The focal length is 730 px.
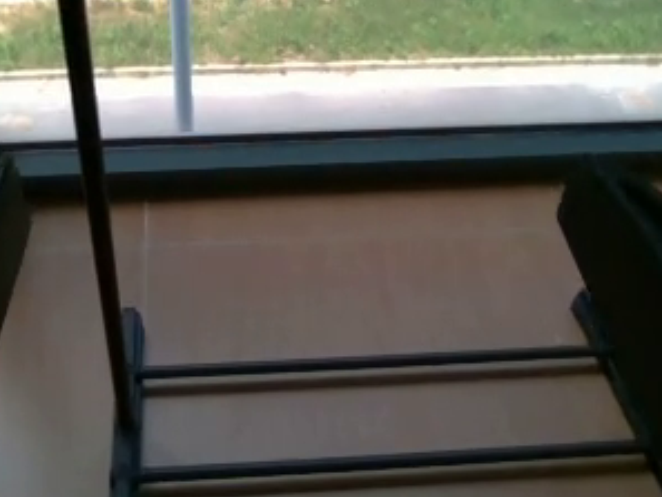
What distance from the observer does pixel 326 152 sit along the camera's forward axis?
1490mm

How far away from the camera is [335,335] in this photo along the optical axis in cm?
123.9

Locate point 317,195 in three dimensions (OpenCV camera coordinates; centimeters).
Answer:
(-3.0, -10.8, 145.9)

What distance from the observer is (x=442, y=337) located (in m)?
1.251

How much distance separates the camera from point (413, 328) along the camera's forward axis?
126.2 centimetres

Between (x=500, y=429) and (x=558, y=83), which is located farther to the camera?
(x=558, y=83)

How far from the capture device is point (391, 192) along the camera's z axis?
4.874 feet

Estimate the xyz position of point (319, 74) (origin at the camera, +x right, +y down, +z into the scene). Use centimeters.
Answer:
(-2.7, -37.3, 155.2)

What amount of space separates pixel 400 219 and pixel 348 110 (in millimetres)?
272

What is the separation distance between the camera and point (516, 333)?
4.150ft

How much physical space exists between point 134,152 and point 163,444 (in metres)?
0.603

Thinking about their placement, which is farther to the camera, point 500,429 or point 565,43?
point 565,43

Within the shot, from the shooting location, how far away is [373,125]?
1.536 meters

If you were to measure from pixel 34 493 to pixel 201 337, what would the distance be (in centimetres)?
35.7

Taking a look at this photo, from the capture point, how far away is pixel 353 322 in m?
1.262

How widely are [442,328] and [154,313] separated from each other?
485mm

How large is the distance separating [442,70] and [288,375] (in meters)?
0.773

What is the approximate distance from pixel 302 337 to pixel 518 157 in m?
0.620

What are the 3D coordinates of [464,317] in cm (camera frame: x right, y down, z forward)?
(22.4, 11.7, 129.1)

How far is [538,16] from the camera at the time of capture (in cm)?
150.6
